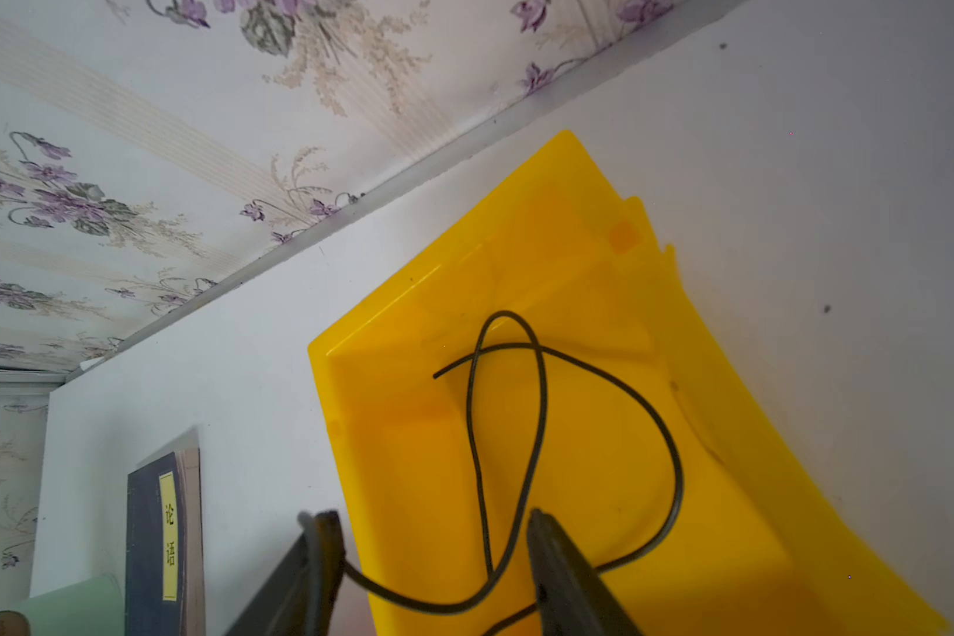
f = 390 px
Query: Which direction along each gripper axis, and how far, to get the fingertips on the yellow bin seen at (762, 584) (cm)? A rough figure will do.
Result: 11 cm to the right, then 4 cm down, then 2 cm forward.
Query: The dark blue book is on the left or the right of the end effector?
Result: Left.
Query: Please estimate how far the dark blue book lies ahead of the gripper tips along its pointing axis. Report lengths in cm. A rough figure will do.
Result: 17 cm.
